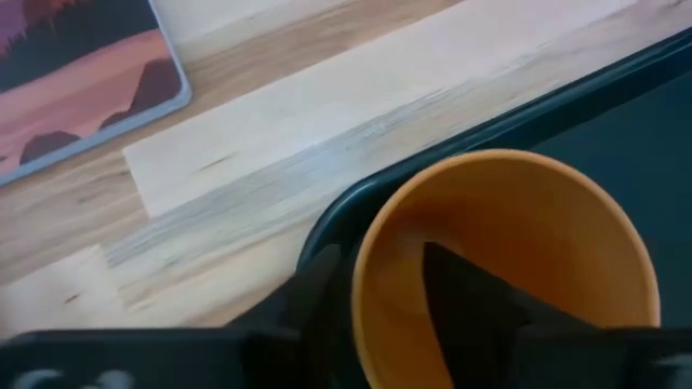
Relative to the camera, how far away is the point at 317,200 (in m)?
0.203

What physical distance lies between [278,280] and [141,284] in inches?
3.08

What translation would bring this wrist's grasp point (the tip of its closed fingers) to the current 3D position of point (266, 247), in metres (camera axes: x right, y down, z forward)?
(-0.057, 0.009, 0.089)

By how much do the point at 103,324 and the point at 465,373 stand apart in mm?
204

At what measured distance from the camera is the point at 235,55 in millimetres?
211

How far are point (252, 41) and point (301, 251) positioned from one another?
130 mm

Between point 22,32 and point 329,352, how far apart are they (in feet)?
0.869

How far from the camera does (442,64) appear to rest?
213mm

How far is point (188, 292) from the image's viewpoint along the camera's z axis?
197mm

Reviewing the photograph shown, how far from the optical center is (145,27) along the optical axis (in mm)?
209

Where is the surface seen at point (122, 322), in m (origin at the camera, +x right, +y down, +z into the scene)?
(-0.127, 0.070, 0.195)

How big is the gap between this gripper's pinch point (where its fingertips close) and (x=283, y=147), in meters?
0.118

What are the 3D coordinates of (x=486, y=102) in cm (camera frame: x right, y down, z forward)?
(8.3, -5.8, 21.1)

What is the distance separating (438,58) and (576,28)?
0.091m

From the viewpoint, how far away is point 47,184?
0.201m

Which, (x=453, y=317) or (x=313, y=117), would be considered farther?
(x=313, y=117)

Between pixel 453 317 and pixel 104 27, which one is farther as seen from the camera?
pixel 104 27

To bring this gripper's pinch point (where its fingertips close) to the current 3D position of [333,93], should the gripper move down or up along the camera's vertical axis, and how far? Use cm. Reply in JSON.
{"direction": "up", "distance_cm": 8.2}

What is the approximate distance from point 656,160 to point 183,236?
0.926 feet

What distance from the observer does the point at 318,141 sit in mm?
206

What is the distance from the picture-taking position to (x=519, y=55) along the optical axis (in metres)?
0.214

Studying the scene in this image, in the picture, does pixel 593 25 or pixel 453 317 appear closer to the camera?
pixel 453 317

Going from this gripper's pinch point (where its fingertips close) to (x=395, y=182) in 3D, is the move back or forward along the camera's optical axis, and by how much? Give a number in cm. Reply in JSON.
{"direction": "forward", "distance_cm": 7.7}

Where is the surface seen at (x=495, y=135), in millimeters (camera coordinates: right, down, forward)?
(80, -34, 191)

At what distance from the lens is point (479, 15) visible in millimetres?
217
